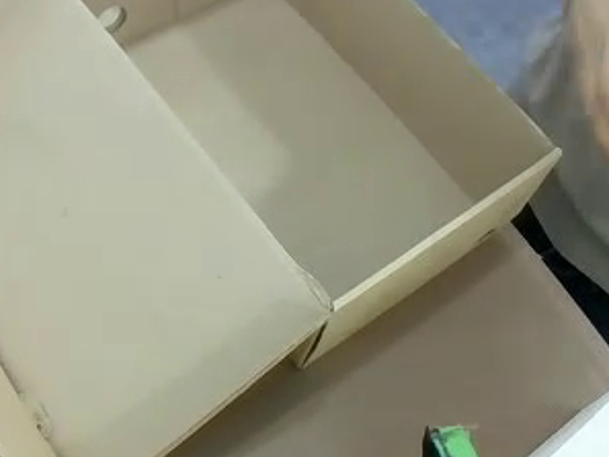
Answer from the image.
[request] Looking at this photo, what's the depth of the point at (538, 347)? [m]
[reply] 0.554 metres
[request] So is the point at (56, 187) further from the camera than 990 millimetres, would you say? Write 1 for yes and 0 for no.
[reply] 0
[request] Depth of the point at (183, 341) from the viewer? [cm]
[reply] 43.1 centimetres
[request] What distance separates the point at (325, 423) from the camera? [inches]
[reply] 19.8 inches
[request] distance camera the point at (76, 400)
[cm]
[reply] 45.4 centimetres
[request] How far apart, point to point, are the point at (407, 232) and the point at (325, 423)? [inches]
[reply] 6.6 inches
